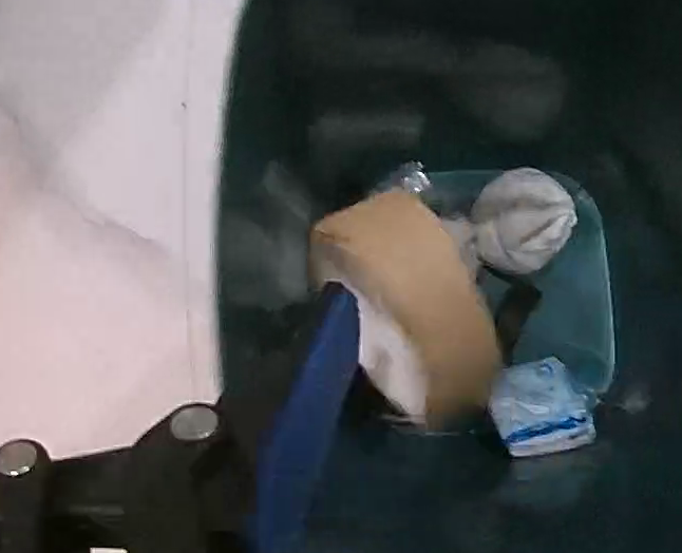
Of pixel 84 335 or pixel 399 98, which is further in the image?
pixel 84 335

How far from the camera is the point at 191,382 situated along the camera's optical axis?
1.465 ft

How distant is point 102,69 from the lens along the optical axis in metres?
0.47

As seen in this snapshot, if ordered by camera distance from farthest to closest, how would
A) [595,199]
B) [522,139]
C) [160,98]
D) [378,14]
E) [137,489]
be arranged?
[160,98] > [595,199] > [522,139] > [378,14] > [137,489]

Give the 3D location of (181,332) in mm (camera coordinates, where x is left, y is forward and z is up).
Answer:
(114, 449, -43)

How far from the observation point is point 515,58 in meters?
0.27

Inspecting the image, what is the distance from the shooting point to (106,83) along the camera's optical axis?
1.534 feet

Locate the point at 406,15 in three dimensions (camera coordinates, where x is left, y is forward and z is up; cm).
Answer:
(-2.3, 23.0, 9.8)

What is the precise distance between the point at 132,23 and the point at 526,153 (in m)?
0.32

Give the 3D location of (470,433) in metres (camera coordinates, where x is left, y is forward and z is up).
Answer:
(-0.076, 0.398, -0.101)

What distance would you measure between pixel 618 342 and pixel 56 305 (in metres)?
0.40

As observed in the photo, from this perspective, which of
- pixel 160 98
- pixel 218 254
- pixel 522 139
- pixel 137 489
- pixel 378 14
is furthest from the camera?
pixel 160 98

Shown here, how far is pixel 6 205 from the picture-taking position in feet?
1.53

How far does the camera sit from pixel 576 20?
0.24m

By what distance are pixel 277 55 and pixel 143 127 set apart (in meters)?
0.30

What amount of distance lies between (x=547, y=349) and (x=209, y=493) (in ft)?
1.23

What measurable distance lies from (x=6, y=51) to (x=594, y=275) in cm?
50.1

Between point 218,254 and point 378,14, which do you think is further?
point 378,14

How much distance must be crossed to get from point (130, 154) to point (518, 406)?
320 mm

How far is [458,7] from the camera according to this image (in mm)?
229

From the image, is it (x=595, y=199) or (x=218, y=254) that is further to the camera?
(x=595, y=199)

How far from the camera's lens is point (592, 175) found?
15.98 inches

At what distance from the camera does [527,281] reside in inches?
16.68
